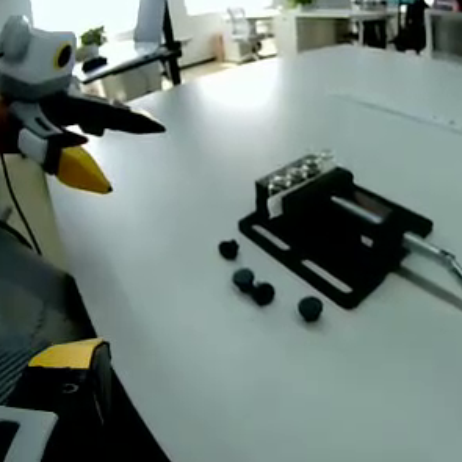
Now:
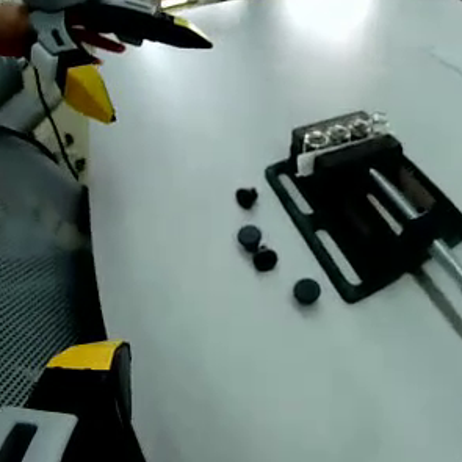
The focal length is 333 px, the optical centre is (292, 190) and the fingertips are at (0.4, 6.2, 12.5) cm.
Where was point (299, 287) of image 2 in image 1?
[302, 306]
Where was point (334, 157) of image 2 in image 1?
[297, 195]
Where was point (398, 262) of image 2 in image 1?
[379, 265]
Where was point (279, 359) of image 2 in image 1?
[303, 372]
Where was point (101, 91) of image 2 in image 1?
[94, 166]
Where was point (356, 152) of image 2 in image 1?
[315, 186]
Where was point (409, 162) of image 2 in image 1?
[361, 188]
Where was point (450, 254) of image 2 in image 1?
[421, 241]
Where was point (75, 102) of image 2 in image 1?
[72, 180]
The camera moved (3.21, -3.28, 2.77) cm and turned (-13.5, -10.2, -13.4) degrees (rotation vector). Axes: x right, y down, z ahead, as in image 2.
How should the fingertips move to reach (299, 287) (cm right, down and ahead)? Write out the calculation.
In image 1: (302, 306)
Lens distortion: small
With the camera's turn undone = (302, 306) rotated by (13.5, 10.2, 13.4) degrees = (342, 231)
Parallax in y = 231 - 287 = -56 px
Pixels from centre = 231 - 190 = 41 px
Depth = (focal length × move down - pixels from centre × move ahead) / parallax = (333 × (-3.28) - 41 × 2.77) / (-56) = (-1092.24 - 113.57) / (-56) = -1205.81 / (-56) = 21.5 cm
Right of the camera ≈ 0.5 cm
Down from the camera ≈ 6.5 cm
Offset = (right, down, depth) - fingertips = (0.5, 6.5, 21.5) - (0.4, 6.2, 12.5) = (0.1, 0.3, 9.0) cm
Is that point where the fingertips would close? no
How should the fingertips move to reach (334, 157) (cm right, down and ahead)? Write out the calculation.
In image 1: (297, 195)
Lens distortion: small
With the camera's turn undone = (297, 195) rotated by (13.5, 10.2, 13.4) degrees = (366, 123)
Parallax in y = 123 - 157 = -34 px
Pixels from centre = 123 - 190 = -67 px
Depth = (focal length × move down - pixels from centre × move ahead) / parallax = (333 × (-3.28) - (-67) × 2.77) / (-34) = (-1092.24 - (-185.59)) / (-34) = -906.65 / (-34) = 26.7 cm
Right of the camera = (x - centre x) × depth / focal length = (334 - 292) × 26.7 / 333 = 3.4 cm
Down from the camera = (y - centre y) × depth / focal length = (157 - 190) × 26.7 / 333 = -2.6 cm
Offset = (right, down, depth) - fingertips = (3.4, -2.6, 26.7) - (0.4, 6.2, 12.5) = (3.0, -8.8, 14.2) cm
Is that point where the fingertips would close? no
